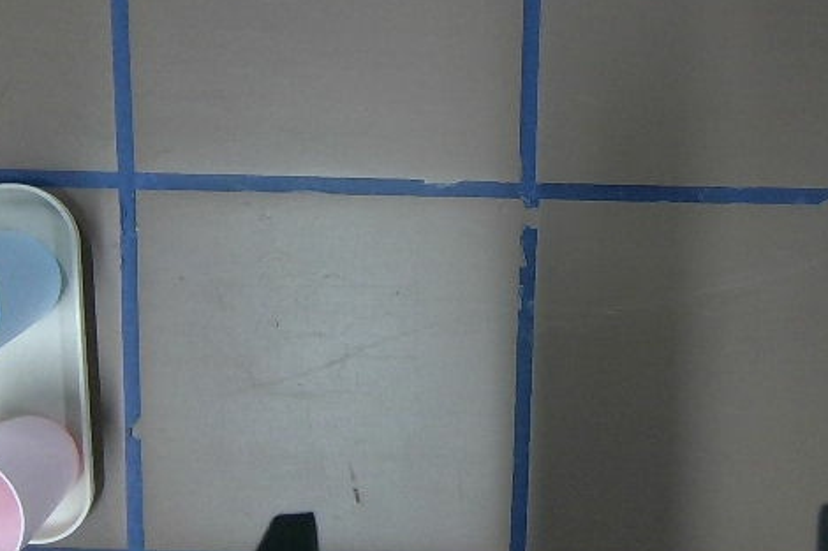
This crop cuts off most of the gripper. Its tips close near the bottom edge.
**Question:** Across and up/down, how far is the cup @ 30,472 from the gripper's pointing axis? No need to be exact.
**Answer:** left: 0.27 metres, down: 0.10 metres

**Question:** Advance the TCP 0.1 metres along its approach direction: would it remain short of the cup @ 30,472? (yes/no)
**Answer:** yes

